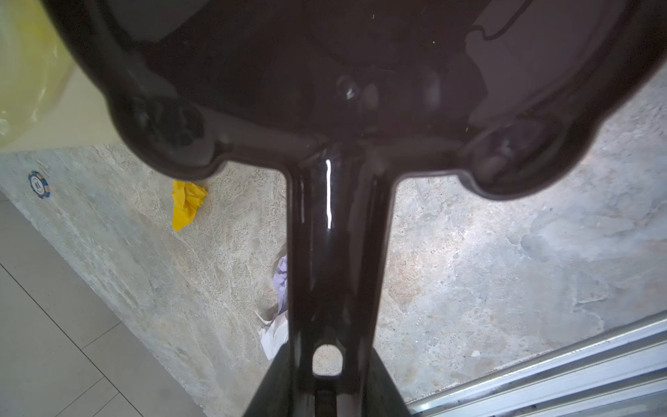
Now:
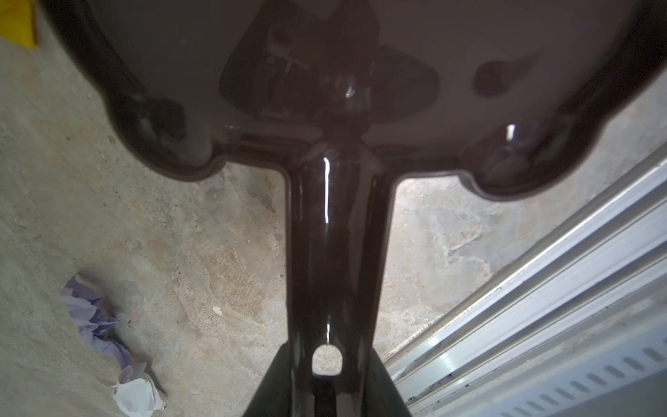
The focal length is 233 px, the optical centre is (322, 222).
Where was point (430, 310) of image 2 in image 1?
[543, 343]
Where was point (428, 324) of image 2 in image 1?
[536, 354]
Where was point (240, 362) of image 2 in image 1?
hidden
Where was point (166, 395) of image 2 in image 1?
hidden
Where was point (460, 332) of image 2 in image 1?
[562, 368]
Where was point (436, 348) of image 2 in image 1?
[537, 376]
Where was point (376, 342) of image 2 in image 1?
[488, 355]
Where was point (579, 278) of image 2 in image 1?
out of view
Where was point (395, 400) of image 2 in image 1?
on the gripper
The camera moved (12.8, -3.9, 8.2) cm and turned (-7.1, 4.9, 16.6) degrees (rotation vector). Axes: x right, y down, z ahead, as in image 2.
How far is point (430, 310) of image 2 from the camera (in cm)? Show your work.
Same point in image 1: (543, 343)
Lens distortion: small, but non-square pixels can throw off triangulation
Depth ≈ 15.2 cm
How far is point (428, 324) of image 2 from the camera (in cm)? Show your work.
Same point in image 1: (536, 354)
Lens distortion: small, but non-square pixels can throw off triangulation
Depth ≈ 15.9 cm
